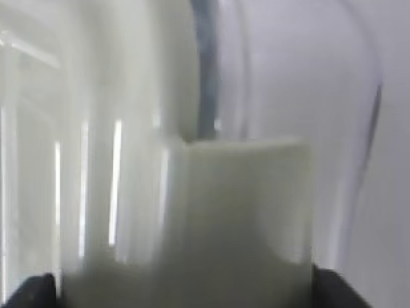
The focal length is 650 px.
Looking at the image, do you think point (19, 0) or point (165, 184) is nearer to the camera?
point (165, 184)

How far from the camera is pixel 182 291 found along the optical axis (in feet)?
0.323

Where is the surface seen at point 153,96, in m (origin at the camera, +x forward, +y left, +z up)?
(0.097, 0.008, 0.008)

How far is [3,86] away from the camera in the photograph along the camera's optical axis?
0.471 ft

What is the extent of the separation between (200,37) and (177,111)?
0.47 inches

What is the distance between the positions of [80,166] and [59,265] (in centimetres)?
2.2

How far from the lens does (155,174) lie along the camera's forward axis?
9.6 cm

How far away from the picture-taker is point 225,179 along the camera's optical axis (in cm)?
9.5

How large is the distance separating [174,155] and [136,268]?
0.019m

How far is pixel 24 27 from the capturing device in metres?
0.127

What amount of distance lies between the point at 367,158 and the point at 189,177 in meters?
0.096

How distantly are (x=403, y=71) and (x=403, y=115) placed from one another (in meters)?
0.011

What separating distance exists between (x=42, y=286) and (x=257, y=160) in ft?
0.136

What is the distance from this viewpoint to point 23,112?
5.35 inches

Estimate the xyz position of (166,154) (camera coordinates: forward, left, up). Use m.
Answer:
(0.094, 0.005, 0.000)

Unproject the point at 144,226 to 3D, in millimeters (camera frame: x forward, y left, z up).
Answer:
(98, 9, -11)

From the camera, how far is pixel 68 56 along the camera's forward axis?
0.358ft

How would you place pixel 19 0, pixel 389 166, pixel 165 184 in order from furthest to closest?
pixel 389 166, pixel 19 0, pixel 165 184

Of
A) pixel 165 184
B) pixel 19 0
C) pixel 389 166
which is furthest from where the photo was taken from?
pixel 389 166

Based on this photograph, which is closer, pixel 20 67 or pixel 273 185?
pixel 273 185

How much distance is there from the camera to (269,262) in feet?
0.334

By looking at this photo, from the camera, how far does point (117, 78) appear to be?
102 mm

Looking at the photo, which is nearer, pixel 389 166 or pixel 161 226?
pixel 161 226
